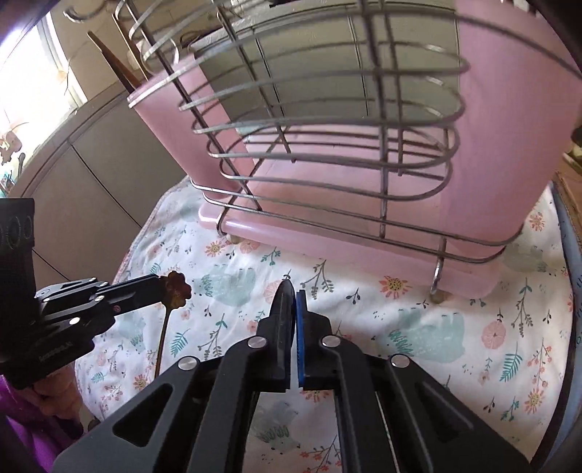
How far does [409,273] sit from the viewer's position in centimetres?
12.2

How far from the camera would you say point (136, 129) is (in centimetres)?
65.0

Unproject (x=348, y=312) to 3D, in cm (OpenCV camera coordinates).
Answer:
(3.8, 5.0, 14.6)

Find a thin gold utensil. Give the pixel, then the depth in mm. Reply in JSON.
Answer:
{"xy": [177, 289], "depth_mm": 142}

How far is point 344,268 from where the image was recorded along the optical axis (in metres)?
0.166

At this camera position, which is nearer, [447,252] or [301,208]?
[447,252]

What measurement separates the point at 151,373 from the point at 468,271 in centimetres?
26.6

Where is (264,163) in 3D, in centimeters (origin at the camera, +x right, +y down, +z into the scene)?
(-2.8, -7.5, 21.0)

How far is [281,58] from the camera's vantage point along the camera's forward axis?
2.288ft

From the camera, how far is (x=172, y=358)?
161 mm

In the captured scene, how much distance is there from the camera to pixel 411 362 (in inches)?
2.50

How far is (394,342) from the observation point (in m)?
0.125

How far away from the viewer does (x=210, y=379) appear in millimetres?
65

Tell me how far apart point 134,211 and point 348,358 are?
0.945 m

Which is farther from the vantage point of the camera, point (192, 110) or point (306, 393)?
point (306, 393)

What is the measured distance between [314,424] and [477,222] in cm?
15.2

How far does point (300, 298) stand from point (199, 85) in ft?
0.526

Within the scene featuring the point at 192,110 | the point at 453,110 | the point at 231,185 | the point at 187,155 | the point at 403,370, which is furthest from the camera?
the point at 453,110
